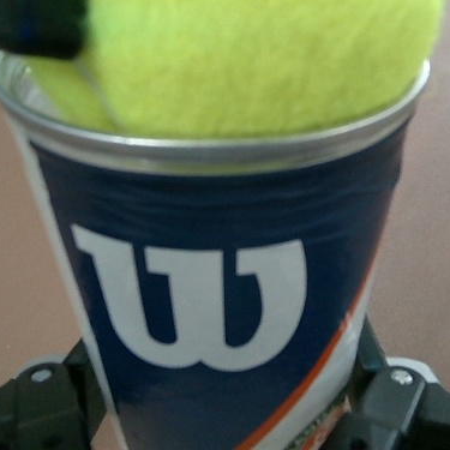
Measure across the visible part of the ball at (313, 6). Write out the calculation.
Physical size ≈ 4.7 cm
Edge pixels: (87, 6), (443, 6)
Apparent size = 443 - 87 = 356 px
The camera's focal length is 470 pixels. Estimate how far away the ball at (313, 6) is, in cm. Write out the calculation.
Depth = focal length · physical size / apparent size = 470 · 4.7 / 356 = 6.2 cm
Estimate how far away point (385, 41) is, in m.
0.06
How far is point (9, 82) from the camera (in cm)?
6.6
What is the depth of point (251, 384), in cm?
8.9
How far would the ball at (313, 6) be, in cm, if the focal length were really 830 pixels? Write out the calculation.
Depth = focal length · physical size / apparent size = 830 · 4.7 / 356 = 11.0 cm
